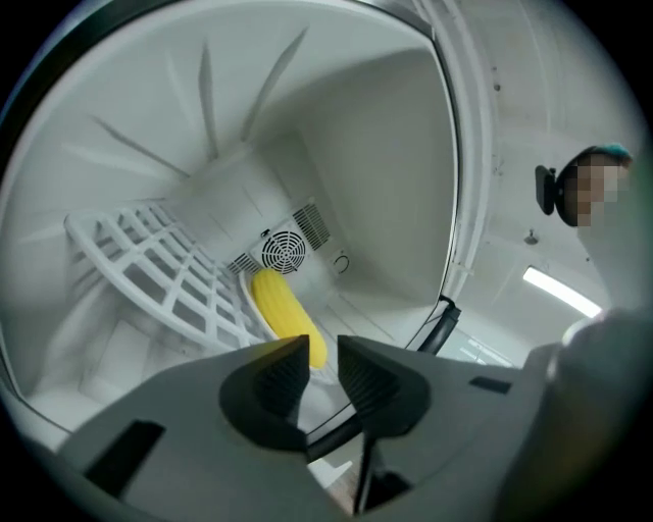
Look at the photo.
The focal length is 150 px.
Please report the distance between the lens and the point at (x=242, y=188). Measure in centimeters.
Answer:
Around 19.3 centimeters
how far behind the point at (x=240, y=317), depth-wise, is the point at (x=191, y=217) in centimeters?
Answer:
Around 3.2 centimeters
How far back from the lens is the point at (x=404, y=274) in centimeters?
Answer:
Around 27.0 centimeters
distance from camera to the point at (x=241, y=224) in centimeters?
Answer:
Around 21.3 centimeters
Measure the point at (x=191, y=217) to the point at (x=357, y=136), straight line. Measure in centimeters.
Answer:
Around 23.7 centimeters
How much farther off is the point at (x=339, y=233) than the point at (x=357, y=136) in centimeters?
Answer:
Around 18.0 centimeters
